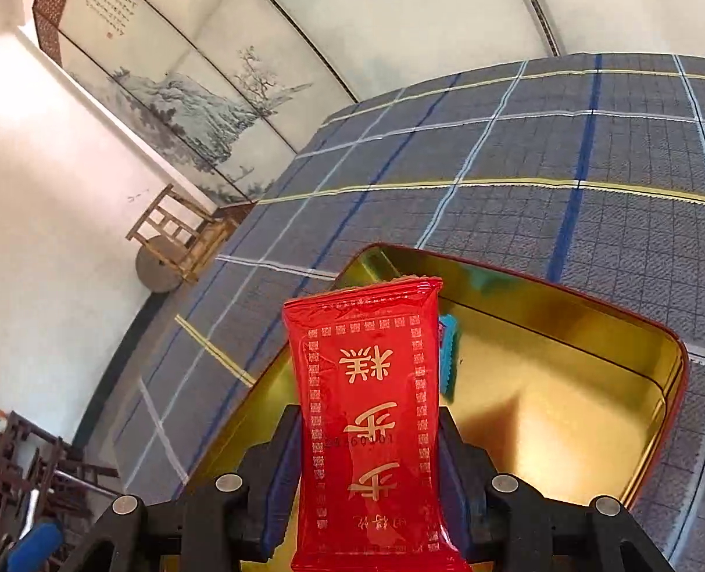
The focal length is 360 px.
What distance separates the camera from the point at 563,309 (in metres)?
0.126

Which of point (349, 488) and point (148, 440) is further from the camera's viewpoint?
point (148, 440)

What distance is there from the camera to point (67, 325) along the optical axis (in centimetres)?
226.2

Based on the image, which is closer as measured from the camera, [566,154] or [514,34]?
[566,154]

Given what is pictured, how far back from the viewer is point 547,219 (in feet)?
0.673

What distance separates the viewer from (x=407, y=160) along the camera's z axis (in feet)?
1.168

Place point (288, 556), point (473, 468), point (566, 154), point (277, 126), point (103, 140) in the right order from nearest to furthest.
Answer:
point (473, 468)
point (288, 556)
point (566, 154)
point (277, 126)
point (103, 140)

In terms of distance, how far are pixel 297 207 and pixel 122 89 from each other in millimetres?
1482

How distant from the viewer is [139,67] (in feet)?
3.476

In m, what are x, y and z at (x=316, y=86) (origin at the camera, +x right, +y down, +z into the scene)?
(-0.098, -0.534, 0.843)

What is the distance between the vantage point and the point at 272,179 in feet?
4.831

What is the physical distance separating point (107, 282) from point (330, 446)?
3.123 meters

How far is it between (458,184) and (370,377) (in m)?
0.221

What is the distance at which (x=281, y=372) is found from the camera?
0.186 metres

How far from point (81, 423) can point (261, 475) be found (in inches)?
137.66

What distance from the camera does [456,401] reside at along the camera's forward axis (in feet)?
0.554

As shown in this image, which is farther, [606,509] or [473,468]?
[473,468]

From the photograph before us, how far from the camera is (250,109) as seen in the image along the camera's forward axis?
1139mm

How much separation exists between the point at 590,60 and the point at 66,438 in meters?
3.846

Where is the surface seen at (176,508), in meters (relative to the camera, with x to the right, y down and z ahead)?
(-0.043, 0.052, 0.065)

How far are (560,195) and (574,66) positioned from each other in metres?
0.255

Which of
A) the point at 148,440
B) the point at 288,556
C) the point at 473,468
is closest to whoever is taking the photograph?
the point at 473,468

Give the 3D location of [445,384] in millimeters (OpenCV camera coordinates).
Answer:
(48, 50, 176)
